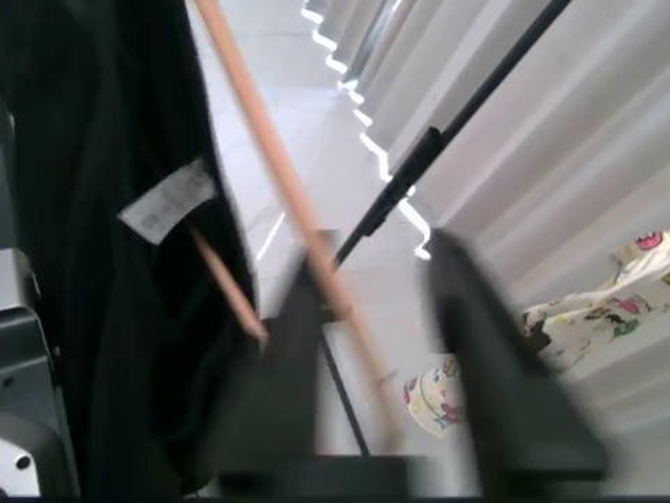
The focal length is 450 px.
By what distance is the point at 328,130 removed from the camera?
1670 millimetres

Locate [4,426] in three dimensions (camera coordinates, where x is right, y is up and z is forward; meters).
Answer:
(-0.214, -0.114, 0.289)

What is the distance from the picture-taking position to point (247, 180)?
144.2 cm

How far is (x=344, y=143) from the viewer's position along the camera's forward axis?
166.2cm

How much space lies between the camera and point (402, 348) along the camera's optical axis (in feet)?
4.348

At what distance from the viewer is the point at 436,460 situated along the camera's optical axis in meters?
1.181

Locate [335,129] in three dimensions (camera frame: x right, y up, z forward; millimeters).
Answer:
(2, 458, 1685)

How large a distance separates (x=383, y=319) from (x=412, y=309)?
0.108m

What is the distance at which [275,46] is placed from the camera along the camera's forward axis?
1.841 m

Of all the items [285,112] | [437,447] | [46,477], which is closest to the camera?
[46,477]

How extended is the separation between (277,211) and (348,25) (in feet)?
2.692

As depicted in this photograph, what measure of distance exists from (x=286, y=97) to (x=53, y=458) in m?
1.586

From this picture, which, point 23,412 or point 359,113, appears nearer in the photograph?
point 23,412

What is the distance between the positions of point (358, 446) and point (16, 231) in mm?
1002

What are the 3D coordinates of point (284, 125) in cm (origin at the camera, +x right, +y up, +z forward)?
(-18.5, 45.8, 163.2)

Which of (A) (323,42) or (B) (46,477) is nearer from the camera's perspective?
(B) (46,477)

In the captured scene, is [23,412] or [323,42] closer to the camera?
[23,412]

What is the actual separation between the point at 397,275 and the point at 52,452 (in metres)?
1.229

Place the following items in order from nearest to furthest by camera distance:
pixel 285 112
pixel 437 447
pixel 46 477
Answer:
pixel 46 477 → pixel 437 447 → pixel 285 112

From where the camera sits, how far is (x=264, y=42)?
1.838 metres

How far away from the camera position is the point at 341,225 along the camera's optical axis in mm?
1471

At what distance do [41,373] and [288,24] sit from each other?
194.5 cm

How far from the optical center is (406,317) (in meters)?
1.383
